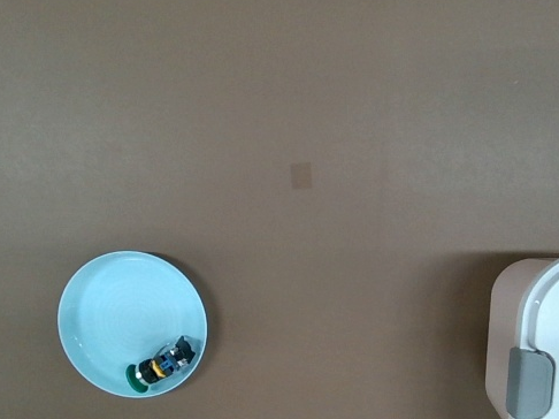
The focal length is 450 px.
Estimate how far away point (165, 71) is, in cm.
51.5
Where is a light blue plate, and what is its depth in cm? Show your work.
Pixel: (129, 304)
Endpoints: (79, 270), (186, 378)
Size in pixels = √((186 - 79)² + (378 - 270)²) = 152 px
Actual size ≈ 18.4 cm
Depth = focal length · actual size / size in pixels = 450 · 18.4 / 152 = 54.5 cm
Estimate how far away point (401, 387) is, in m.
0.56
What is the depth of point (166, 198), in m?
0.54
